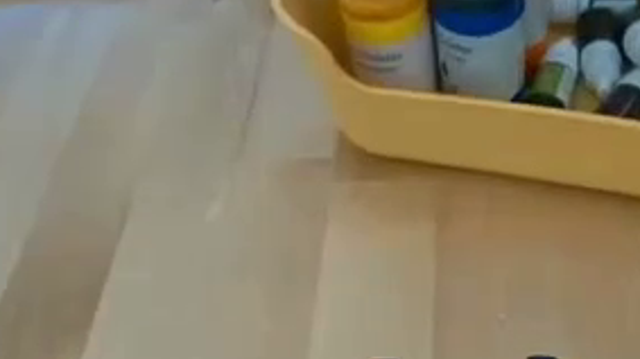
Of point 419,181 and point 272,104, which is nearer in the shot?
point 419,181

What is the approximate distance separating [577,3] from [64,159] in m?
0.259

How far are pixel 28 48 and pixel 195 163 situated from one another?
0.516 feet

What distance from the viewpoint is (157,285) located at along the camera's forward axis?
31.3 centimetres

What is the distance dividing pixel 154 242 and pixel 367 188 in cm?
9.7

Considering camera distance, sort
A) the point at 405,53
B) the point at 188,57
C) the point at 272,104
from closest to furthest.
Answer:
the point at 405,53
the point at 272,104
the point at 188,57

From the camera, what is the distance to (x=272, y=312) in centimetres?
29.1

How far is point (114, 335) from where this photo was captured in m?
0.300

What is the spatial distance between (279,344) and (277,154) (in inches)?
3.99

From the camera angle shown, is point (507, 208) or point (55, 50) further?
point (55, 50)

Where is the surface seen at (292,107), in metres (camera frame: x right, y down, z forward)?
(-0.012, -0.035, 0.368)

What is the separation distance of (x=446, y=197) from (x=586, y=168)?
60 mm

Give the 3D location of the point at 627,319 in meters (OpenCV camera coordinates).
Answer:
(0.113, 0.051, 0.257)

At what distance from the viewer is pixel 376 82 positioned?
303 millimetres

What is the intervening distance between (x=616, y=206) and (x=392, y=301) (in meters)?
0.099

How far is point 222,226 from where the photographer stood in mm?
326

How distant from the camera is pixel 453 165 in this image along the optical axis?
322 millimetres

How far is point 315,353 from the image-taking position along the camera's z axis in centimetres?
27.5

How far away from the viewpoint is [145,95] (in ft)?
1.300

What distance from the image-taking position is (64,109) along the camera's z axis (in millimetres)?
403

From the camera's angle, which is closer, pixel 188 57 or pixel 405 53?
pixel 405 53

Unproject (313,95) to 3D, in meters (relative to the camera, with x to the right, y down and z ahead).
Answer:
(-0.002, -0.040, 0.370)

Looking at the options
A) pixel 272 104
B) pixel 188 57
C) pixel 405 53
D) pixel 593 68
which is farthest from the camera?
pixel 188 57
